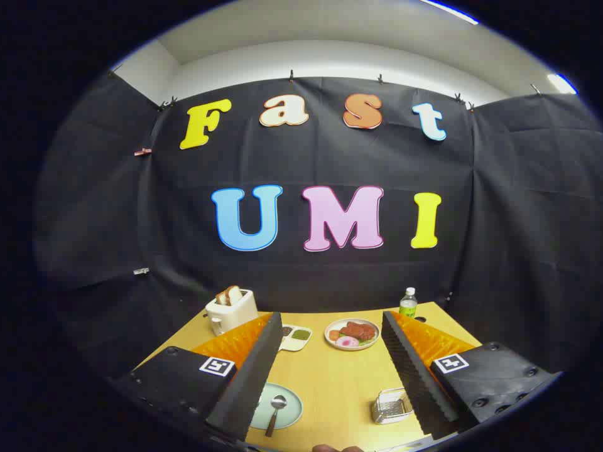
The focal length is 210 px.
1. Depth-wise, the small sauce dish seen at [294, 337] or pixel [308, 277]: which comes first?
small sauce dish seen at [294, 337]
2. Between the white toaster seen at [231, 310] and pixel [365, 275], what's closest to the camera?
white toaster seen at [231, 310]
3. What's the camera depth reading for pixel [194, 135] (meters)? Number only.
0.919
4. Please verify whether the lens is less than 0.33 m from the small bottle seen at [409, 303]. (Y/N)
N
5. pixel [421, 312] vs pixel [164, 221], which is further away
pixel [164, 221]
